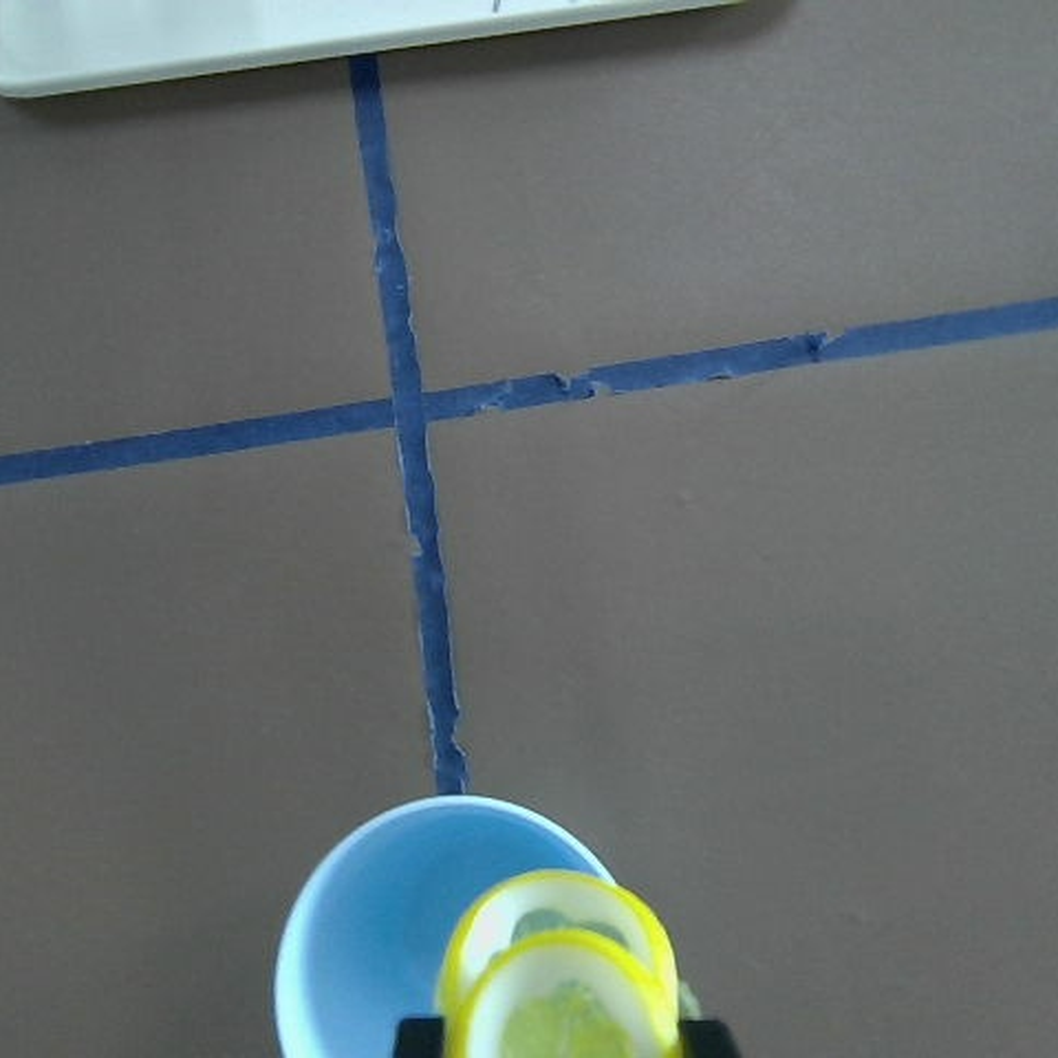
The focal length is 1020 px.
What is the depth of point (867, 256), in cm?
32.0
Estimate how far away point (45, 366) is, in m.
0.339
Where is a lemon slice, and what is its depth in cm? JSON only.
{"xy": [565, 992], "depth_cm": 15.1}
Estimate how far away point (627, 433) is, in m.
0.315
